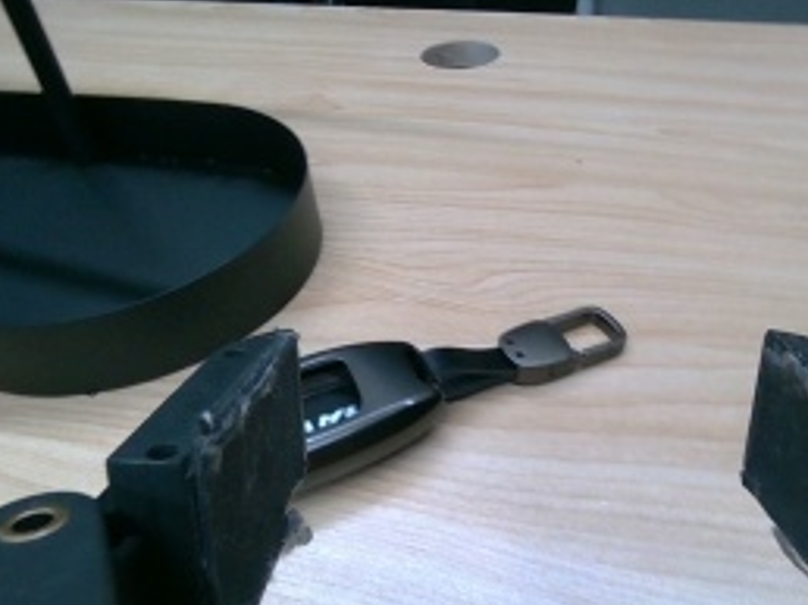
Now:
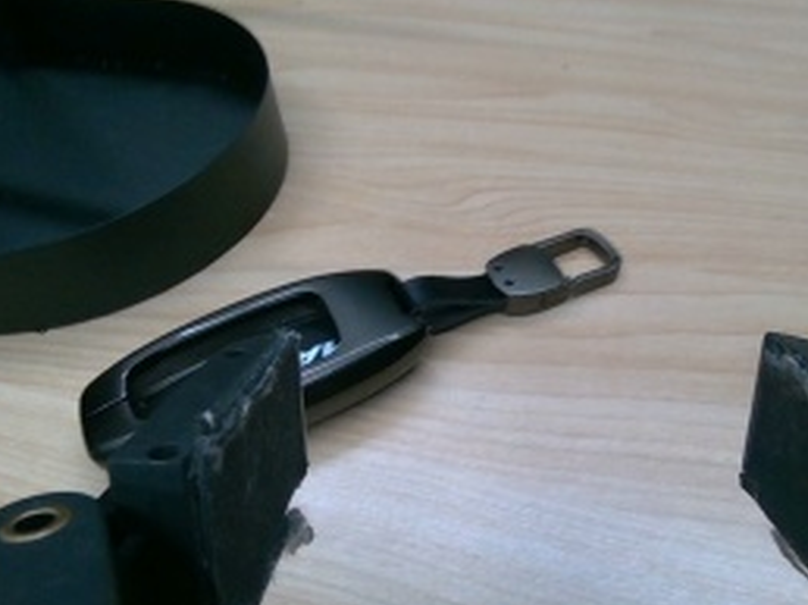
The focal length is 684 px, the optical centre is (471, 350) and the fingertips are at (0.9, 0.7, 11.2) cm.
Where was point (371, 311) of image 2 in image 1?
[390, 378]
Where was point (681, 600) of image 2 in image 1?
out of view
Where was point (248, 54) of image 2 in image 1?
[290, 151]
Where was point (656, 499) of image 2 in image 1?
[656, 558]
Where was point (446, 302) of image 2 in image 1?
[460, 371]
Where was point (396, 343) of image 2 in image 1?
[412, 407]
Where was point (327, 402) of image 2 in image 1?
[346, 460]
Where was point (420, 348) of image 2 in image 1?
[435, 413]
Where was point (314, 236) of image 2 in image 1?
[343, 312]
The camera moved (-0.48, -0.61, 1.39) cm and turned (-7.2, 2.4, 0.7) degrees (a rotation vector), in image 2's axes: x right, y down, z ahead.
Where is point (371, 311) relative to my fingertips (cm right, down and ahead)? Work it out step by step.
In image 1: (390, 378)
Lens distortion: small
Corrected for the turn = (390, 378) rotated by (7.2, -2.4, -0.7) degrees = (360, 293)
Shift in y = 293 - 311 = -18 px
Pixels from centre = 293 - 350 = -57 px
Depth = (focal length * move down - pixels from centre * move ahead) / shift = (684 * (-0.61) - (-57) * 1.39) / (-18) = (-417.24 - (-79.23)) / (-18) = -338.01 / (-18) = 18.8 cm
Right of the camera = (x - centre x) * depth / focal length = (371 - 471) * 18.8 / 684 = -2.7 cm
Down from the camera = (y - centre y) * depth / focal length = (311 - 350) * 18.8 / 684 = -1.1 cm
Offset = (right, down, depth) - fingertips = (-2.7, -1.1, 18.8) - (0.9, 0.7, 11.2) = (-3.6, -1.8, 7.6) cm
If I closed now, would that point be between the fingertips? no
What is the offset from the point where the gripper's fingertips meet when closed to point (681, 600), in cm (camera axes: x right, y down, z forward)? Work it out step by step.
In image 1: out of view, so can't triangulate
Estimated depth ~ 14.7 cm
Right of the camera = (x - centre x) * depth / focal length = (681 - 471) * 14.7 / 684 = 4.5 cm
Down from the camera = (y - centre y) * depth / focal length = (600 - 350) * 14.7 / 684 = 5.4 cm
Offset = (right, down, depth) - fingertips = (4.5, 5.4, 14.7) - (0.9, 0.7, 11.2) = (3.6, 4.7, 3.5) cm
If I closed now, would that point be between the fingertips? no
